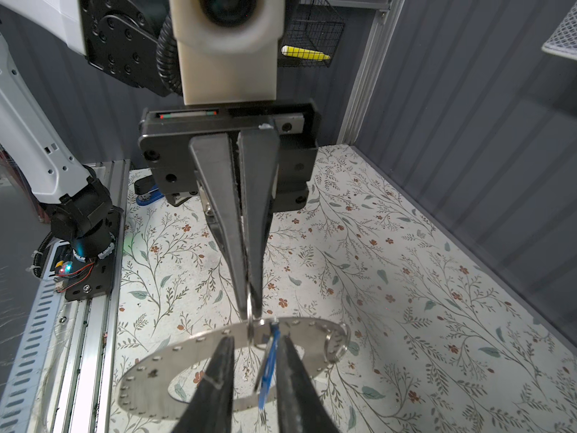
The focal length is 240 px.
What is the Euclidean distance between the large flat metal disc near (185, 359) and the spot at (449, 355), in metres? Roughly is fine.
0.46 m
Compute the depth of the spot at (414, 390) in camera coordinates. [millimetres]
382 mm
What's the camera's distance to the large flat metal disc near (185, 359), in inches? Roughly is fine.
5 in
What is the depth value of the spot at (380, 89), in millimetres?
774 mm
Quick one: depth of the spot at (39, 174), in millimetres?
293 mm
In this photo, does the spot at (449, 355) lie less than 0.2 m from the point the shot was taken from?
no
